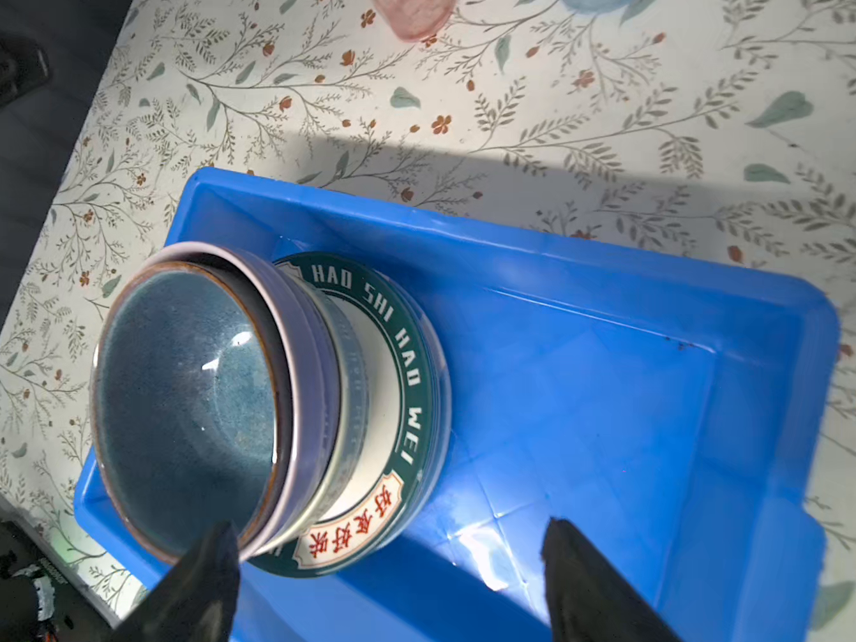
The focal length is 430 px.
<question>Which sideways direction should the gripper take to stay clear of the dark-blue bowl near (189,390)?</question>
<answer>Right.</answer>
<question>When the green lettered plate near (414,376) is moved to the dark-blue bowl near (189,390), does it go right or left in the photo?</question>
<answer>Left.</answer>
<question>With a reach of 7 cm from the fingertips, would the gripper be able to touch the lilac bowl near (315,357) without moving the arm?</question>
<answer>Nope.</answer>
